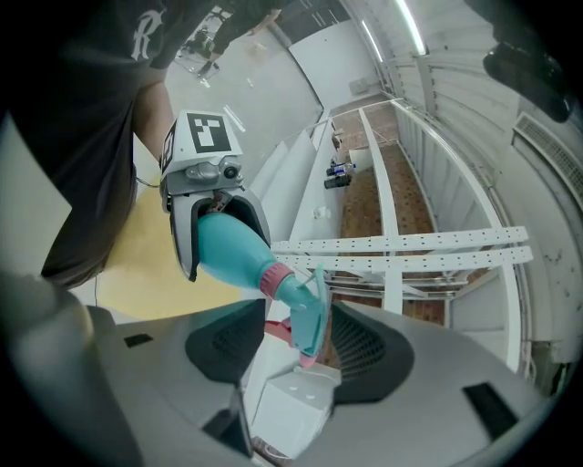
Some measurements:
Between pixel (363, 309) and the collar located at (271, 278), the distance is 7.4 centimetres.
The additional distance from the camera to pixel (373, 223), beyond the collar located at (271, 278), is 107.4 centimetres.
distance from pixel (353, 163) to pixel (211, 342) is roughly 120.8 centimetres
Between pixel (211, 342) and pixel (363, 309), the one that lies farther from the camera is pixel (363, 309).
distance from pixel (389, 225) to pixel (199, 185) is roughly 55.3 centimetres
The scene depth at pixel (199, 185) is 13.6 centimetres.
